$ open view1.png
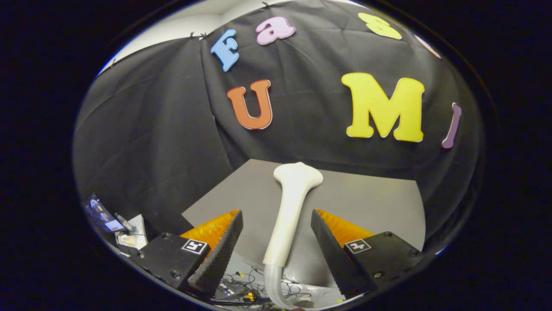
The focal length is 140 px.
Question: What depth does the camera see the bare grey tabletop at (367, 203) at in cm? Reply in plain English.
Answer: Roughly 23.3 centimeters.

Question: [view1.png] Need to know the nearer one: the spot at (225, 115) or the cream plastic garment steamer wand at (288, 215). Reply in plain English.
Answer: The cream plastic garment steamer wand at (288, 215) is in front.

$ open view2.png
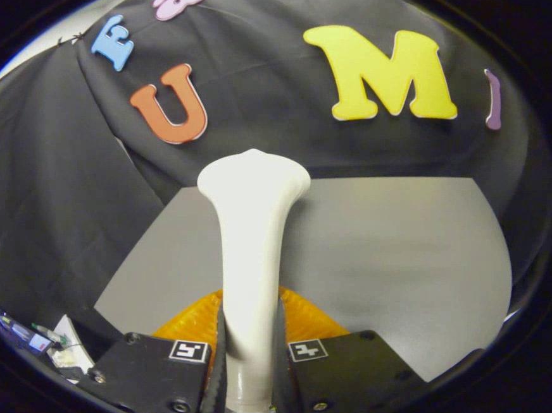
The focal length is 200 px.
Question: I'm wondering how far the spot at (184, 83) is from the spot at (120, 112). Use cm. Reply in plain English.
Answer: It comes to 31.5 centimeters.

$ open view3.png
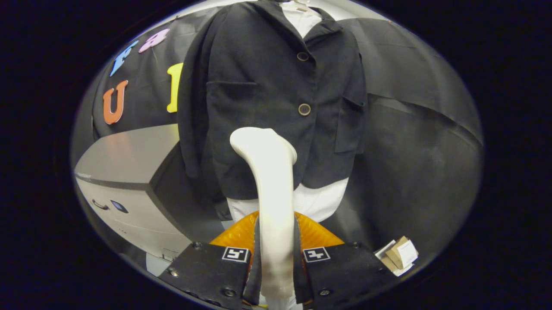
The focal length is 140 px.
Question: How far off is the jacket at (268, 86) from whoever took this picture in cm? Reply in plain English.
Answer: Looks like 19.3 centimeters.

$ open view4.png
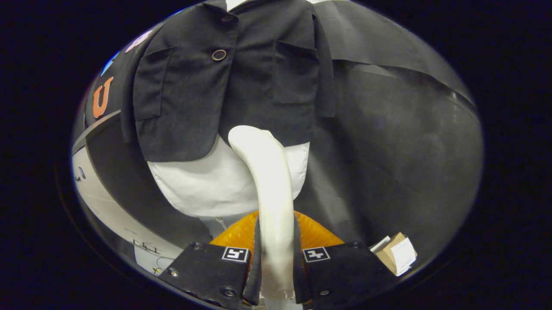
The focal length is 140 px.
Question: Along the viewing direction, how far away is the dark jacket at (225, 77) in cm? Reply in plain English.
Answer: Close to 13.0 centimeters.

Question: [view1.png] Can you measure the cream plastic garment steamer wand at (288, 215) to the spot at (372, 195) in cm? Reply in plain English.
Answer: Roughly 20.0 centimeters.

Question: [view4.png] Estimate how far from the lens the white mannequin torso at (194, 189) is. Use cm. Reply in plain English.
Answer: About 18.5 centimeters from the camera.

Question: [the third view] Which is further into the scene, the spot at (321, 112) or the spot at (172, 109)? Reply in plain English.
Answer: That would be the spot at (172, 109).

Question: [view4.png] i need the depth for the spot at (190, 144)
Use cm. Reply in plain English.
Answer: Depth: 14.9 centimeters.

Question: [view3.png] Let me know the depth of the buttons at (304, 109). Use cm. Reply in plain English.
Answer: It's about 22.8 centimeters away.

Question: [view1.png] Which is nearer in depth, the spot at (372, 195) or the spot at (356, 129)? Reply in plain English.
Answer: the spot at (372, 195)

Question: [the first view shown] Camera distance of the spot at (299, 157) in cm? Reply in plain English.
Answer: The spot at (299, 157) sits about 71.7 centimeters away.

